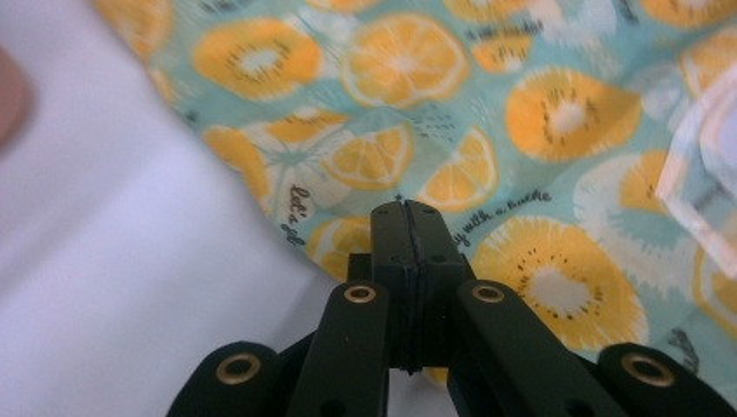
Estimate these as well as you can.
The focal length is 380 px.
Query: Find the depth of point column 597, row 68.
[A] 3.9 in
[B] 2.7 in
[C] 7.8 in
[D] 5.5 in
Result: D
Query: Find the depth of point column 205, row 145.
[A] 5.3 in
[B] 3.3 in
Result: A
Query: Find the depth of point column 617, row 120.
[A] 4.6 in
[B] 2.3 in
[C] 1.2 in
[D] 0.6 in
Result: A
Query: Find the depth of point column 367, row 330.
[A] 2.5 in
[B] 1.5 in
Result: A
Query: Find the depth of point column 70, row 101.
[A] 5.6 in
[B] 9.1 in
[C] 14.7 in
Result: A
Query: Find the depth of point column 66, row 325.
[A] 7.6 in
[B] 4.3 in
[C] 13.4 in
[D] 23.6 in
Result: B
